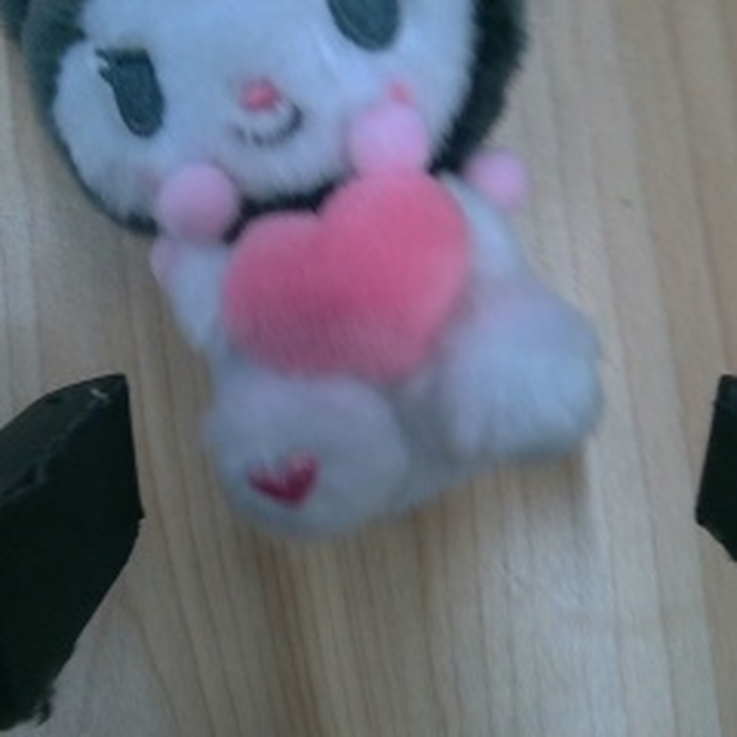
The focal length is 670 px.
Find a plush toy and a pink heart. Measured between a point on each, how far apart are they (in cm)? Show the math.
Plush toy: at (271, 124), depth ≈ 8.4 cm
Pink heart: at (348, 277), depth ≈ 7.7 cm
Gap across the image ≈ 2.2 cm
Depth gap = 8.4 - 7.7 = 0.7 cm
Total distance = √(gap across the image² + depth gap²) = √(2.2² + 0.7²) = 2.3 cm
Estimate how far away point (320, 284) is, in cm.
7.8
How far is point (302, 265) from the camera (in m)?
0.078
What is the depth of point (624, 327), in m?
0.131
